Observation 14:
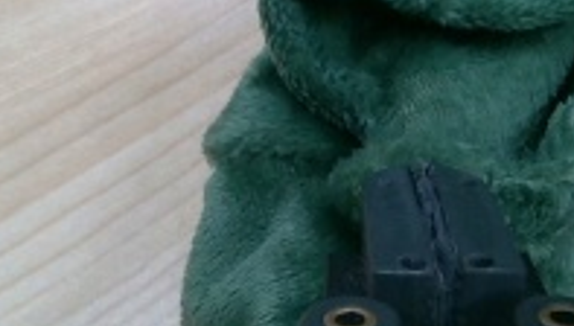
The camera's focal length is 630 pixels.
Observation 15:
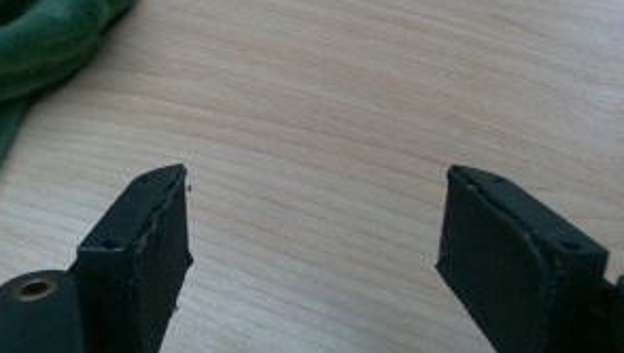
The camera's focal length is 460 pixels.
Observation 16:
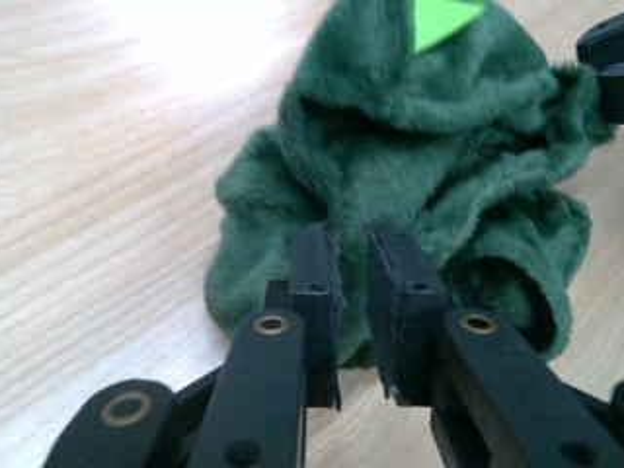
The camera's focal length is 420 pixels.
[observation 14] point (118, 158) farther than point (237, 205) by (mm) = 55
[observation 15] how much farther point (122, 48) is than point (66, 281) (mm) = 142
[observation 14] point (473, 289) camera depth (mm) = 75
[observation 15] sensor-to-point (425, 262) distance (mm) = 149
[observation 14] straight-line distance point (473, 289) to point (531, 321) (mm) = 9
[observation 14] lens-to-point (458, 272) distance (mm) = 76
